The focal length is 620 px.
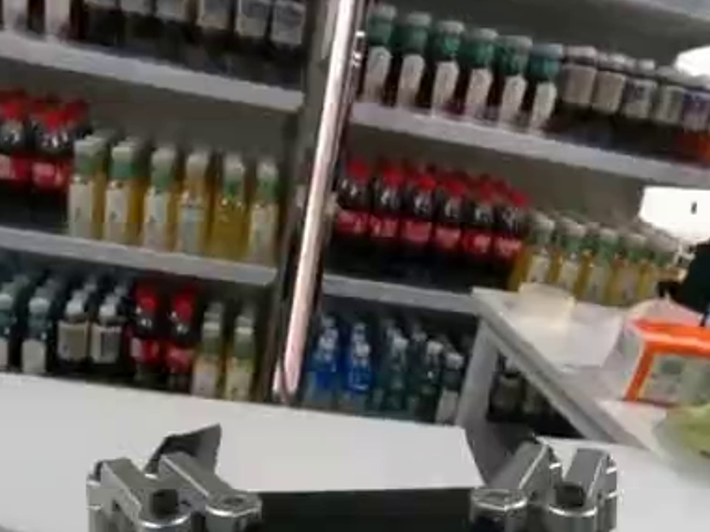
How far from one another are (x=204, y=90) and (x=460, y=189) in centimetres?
58.0

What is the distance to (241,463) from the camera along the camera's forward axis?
0.469m

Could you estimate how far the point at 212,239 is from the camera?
4.221ft

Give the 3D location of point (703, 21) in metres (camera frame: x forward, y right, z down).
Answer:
(1.377, 0.745, -0.521)

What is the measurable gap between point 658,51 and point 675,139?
1.201 ft

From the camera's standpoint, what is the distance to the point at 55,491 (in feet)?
1.290

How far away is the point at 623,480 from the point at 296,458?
0.313 meters

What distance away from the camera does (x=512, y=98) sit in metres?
1.332

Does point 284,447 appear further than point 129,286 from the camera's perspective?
No

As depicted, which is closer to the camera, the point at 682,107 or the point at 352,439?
the point at 352,439

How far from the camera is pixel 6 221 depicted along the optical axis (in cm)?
120.4

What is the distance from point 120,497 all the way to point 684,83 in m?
1.525

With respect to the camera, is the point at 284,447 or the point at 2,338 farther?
the point at 2,338

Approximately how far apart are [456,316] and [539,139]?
1.623 feet

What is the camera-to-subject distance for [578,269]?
1.409m

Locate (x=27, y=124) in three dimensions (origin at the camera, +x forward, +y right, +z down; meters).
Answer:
(1.204, -0.645, -0.278)

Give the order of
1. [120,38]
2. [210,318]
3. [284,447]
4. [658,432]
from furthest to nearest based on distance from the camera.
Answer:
[210,318] → [120,38] → [658,432] → [284,447]

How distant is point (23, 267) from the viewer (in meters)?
1.421

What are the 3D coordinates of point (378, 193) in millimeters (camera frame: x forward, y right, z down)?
(1331, 47, -153)

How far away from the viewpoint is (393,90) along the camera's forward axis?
4.342ft

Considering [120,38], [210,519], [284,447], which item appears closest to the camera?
[210,519]

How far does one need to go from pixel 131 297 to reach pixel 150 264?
0.591 ft

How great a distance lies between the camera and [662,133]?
1.412 metres
